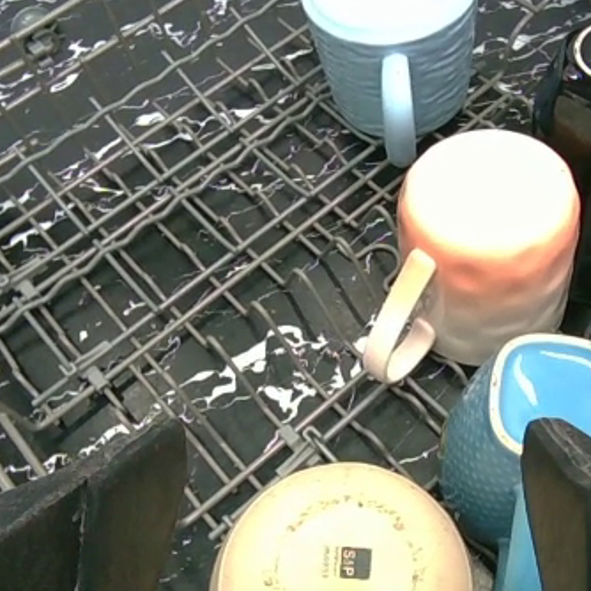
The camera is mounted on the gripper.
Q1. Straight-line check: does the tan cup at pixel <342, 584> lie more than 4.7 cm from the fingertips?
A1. Yes

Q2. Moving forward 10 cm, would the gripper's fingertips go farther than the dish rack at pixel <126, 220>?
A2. No

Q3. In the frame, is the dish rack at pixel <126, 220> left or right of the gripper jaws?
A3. Left

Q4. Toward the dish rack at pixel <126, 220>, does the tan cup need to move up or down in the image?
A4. Up

